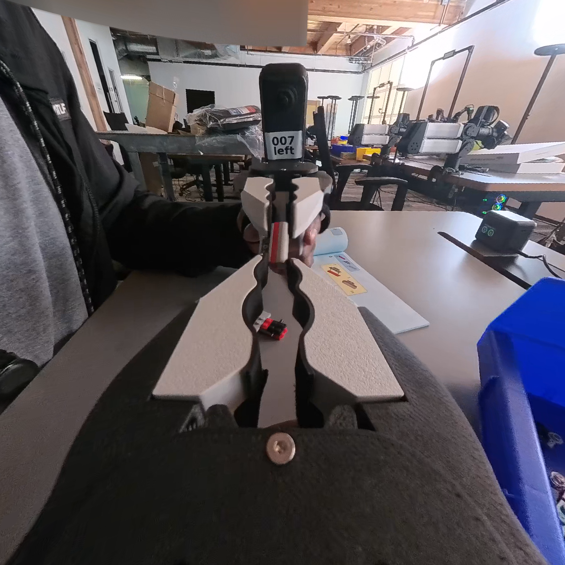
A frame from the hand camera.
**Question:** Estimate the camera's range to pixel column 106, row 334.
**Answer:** Seen from the camera, pixel column 106, row 334 lies at a depth of 259 millimetres.

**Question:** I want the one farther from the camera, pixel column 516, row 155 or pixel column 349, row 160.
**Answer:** From the camera's viewpoint, the farther of pixel column 516, row 155 and pixel column 349, row 160 is pixel column 349, row 160.

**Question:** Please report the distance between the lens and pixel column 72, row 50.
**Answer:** From the lens, pixel column 72, row 50 is about 3973 millimetres away.

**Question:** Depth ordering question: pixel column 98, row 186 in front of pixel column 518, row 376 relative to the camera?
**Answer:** no

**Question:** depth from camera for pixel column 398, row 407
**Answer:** The range from the camera to pixel column 398, row 407 is 63 millimetres.

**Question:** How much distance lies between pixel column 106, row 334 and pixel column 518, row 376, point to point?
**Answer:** Between pixel column 106, row 334 and pixel column 518, row 376, the distance is 361 millimetres.

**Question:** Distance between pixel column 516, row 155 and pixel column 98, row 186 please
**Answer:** The real-world distance between pixel column 516, row 155 and pixel column 98, row 186 is approximately 1700 millimetres.

